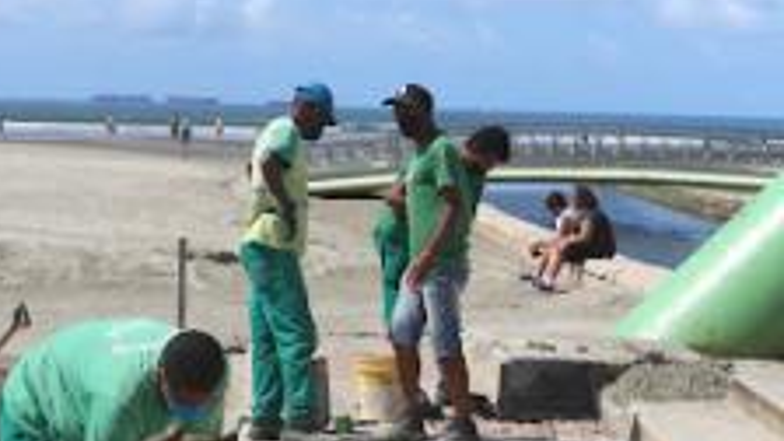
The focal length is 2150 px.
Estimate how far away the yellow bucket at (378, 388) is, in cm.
1112.5
